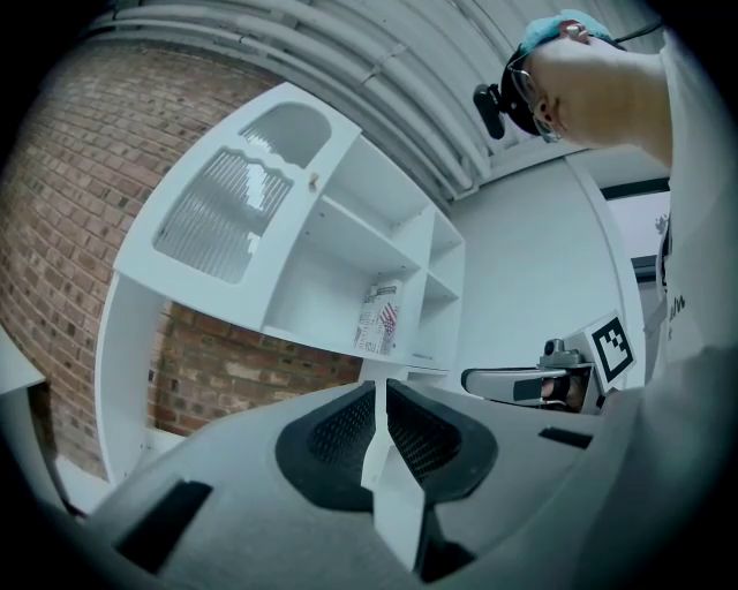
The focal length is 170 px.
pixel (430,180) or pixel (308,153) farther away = pixel (430,180)
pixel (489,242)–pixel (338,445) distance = 131.7cm
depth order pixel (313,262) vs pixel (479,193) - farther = pixel (479,193)
